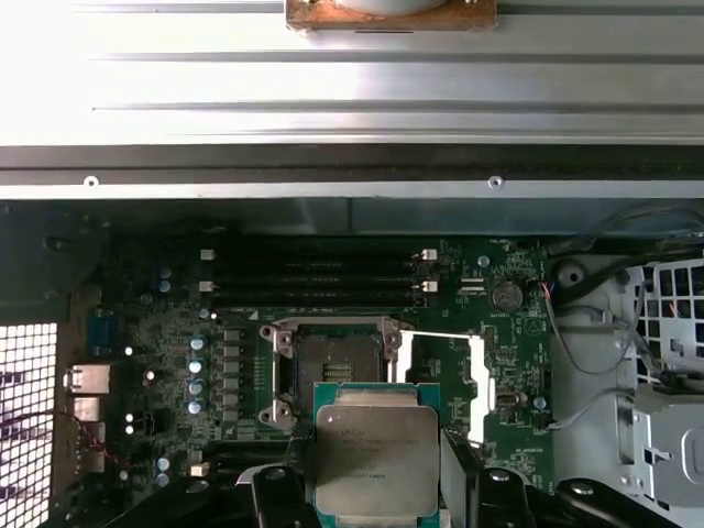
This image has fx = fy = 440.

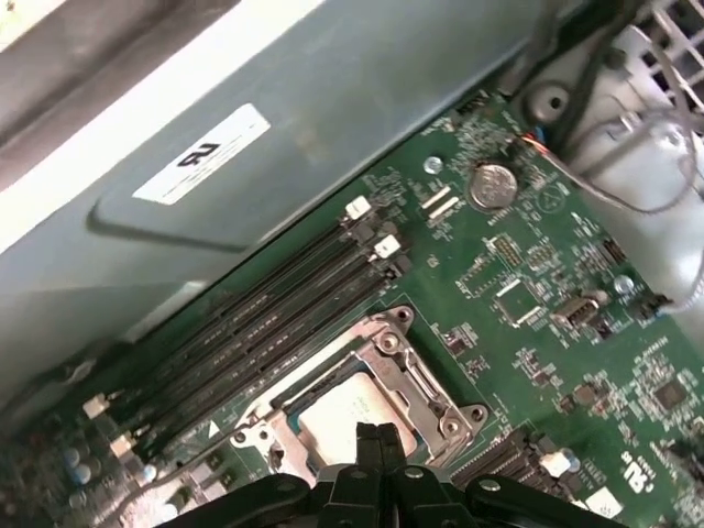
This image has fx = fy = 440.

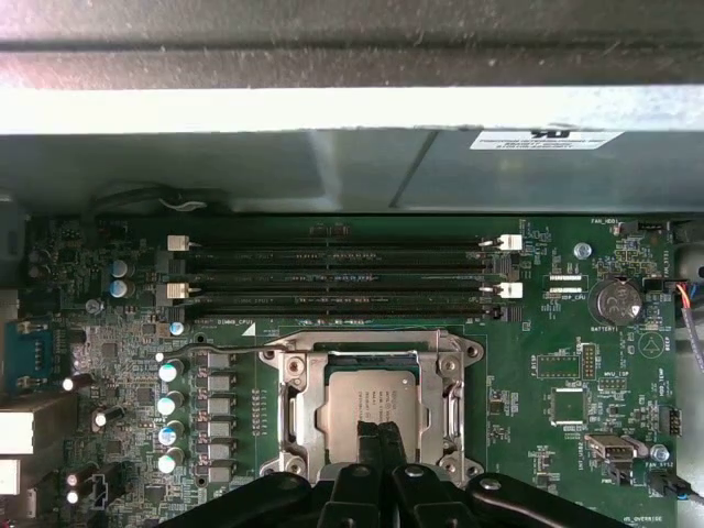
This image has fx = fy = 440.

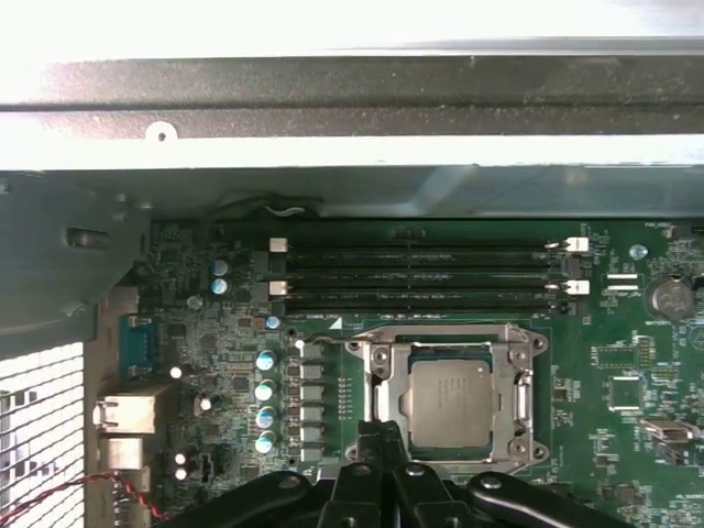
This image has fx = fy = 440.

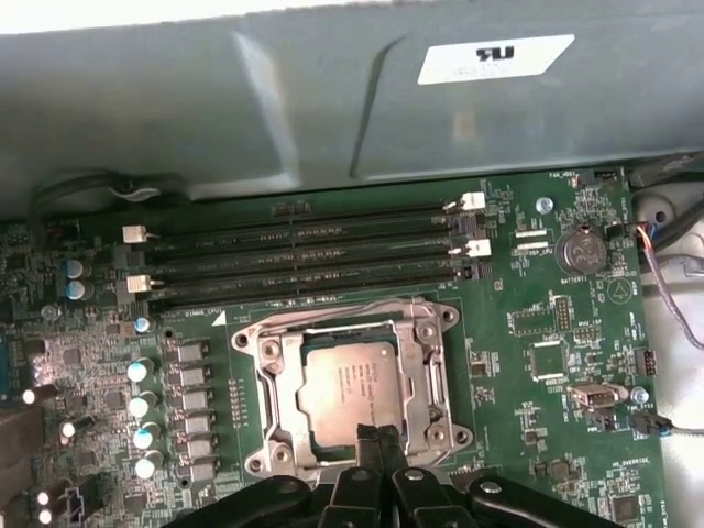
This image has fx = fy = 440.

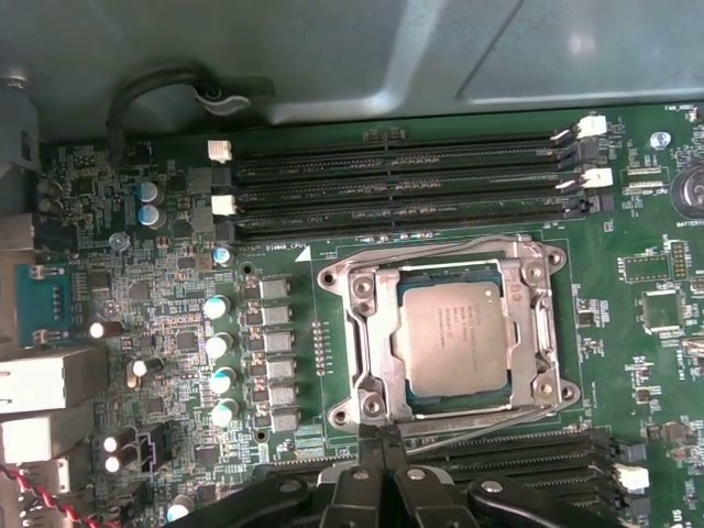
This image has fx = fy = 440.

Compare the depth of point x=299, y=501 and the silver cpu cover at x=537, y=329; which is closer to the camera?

Point x=299, y=501.

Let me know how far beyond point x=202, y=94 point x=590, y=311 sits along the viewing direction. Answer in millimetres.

31 mm.

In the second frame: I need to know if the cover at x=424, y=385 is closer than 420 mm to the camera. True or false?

True.

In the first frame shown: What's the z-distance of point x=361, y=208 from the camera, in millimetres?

221 mm.

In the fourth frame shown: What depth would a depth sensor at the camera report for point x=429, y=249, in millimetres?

221 mm.

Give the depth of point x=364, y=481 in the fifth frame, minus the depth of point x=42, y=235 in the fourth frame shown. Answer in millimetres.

-20 mm.

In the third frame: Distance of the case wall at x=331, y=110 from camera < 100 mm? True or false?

True.

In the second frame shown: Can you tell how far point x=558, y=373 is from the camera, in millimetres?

195 mm.

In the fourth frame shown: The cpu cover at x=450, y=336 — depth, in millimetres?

219 mm.

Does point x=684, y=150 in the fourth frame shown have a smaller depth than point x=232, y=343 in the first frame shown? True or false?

True.

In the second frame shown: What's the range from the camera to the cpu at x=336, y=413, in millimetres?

191 mm.

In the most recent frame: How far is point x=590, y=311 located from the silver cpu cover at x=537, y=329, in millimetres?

27 mm.

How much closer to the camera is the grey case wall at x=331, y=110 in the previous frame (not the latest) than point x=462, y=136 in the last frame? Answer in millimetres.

65 mm.

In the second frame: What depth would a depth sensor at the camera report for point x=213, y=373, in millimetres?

200 mm.

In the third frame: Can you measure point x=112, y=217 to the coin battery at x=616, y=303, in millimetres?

236 mm.

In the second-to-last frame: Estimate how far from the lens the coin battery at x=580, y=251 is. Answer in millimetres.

200 mm.

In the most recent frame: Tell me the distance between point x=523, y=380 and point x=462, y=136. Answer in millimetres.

101 mm.

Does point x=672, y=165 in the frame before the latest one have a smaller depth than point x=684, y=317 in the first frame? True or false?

True.

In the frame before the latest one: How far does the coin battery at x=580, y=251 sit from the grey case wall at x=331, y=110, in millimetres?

144 mm.

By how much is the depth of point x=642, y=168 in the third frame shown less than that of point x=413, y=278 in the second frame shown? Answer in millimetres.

76 mm.

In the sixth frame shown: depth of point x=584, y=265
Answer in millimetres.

181 mm.

